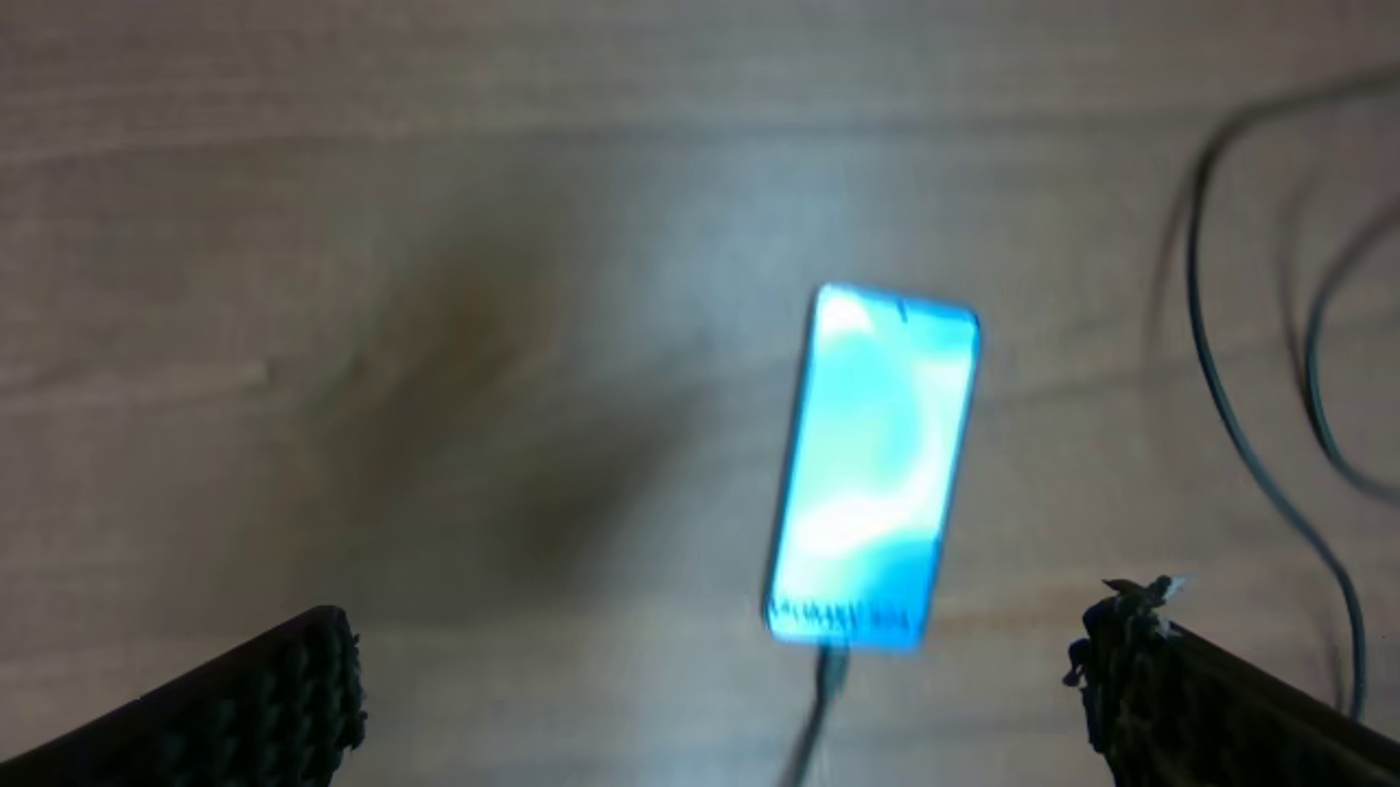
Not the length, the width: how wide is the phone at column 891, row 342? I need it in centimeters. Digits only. 7.7
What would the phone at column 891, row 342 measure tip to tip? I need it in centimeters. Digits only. 16.0
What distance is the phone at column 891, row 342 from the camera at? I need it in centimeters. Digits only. 30.8
